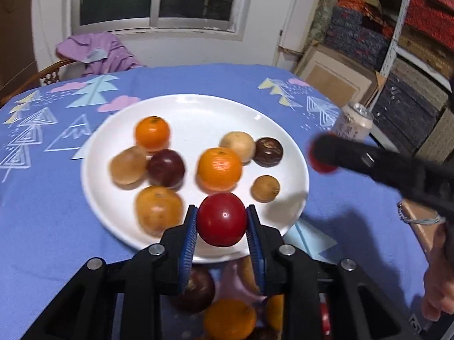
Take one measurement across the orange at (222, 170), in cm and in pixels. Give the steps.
True size ≈ 4.7 cm
Edge pixels: (196, 170), (242, 170)
Size in the image = 242 - 196 = 46 px
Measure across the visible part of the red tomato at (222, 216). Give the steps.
True size ≈ 3.1 cm
Edge pixels: (222, 192), (222, 247)
Size in the image = 247 - 192 = 55 px
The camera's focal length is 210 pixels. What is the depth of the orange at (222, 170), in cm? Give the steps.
Depth = focal length · true size / size in the image = 210 · 4.7 / 46 = 21.5 cm
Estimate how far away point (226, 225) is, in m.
0.11
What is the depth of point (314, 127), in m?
0.38
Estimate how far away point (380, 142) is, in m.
0.96
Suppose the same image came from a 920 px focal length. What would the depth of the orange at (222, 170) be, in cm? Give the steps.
Depth = focal length · true size / size in the image = 920 · 4.7 / 46 = 94.0 cm
